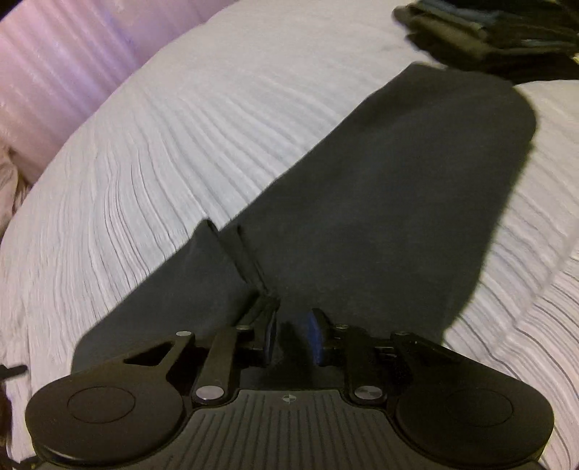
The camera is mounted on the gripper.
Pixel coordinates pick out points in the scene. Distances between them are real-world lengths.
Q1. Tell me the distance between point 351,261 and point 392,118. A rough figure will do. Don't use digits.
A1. Thirteen centimetres

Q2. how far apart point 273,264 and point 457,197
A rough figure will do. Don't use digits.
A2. Thirteen centimetres

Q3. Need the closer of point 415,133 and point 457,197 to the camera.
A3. Point 457,197

